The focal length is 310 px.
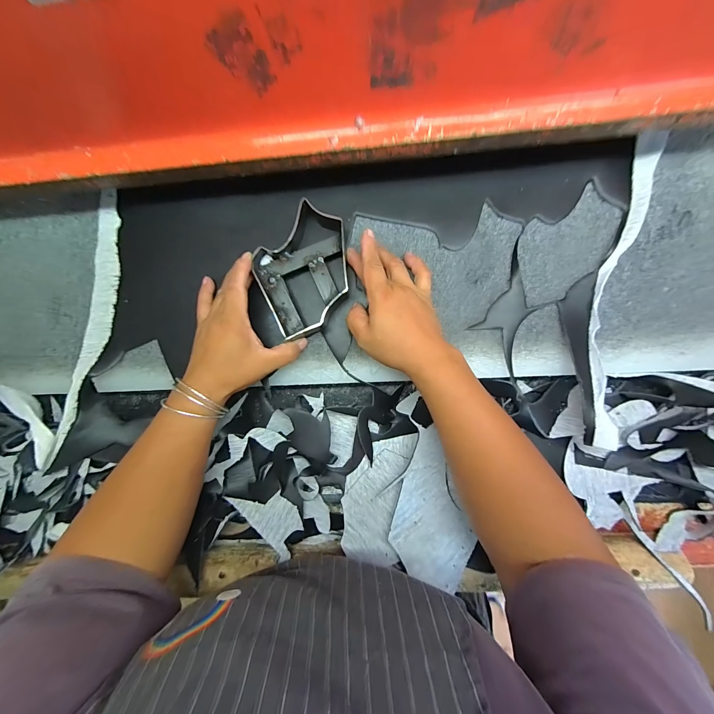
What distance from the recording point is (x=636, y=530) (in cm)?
32.9

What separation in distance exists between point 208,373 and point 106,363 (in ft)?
0.537

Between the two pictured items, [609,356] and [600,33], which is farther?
[609,356]

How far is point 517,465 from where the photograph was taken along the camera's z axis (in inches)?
10.84

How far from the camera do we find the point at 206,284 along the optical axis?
14.59 inches

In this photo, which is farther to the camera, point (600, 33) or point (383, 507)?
point (383, 507)

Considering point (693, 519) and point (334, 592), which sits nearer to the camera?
point (334, 592)

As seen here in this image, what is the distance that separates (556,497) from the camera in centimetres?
27.2

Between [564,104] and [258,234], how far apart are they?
346mm

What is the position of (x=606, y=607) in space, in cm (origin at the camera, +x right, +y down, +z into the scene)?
(16.7, 16.8, 21.0)

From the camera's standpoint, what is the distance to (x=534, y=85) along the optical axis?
27.4cm

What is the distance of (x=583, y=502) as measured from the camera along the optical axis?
1.107 ft

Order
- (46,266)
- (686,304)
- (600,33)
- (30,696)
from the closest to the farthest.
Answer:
(30,696) < (600,33) < (686,304) < (46,266)

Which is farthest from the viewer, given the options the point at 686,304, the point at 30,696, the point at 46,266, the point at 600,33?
the point at 46,266

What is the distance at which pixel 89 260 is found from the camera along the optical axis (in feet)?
1.292

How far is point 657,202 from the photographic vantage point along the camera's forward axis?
0.346 metres

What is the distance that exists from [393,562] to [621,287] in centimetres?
39.1

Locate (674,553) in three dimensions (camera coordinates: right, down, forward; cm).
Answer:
(33.0, 20.4, 32.5)

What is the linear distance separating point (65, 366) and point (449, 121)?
20.30 inches

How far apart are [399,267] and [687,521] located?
42.5cm

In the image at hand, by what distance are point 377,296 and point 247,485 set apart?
27.4 centimetres

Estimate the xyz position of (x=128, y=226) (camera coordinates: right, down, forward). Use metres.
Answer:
(-0.289, -0.166, 0.397)

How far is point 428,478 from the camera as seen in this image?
0.353 metres
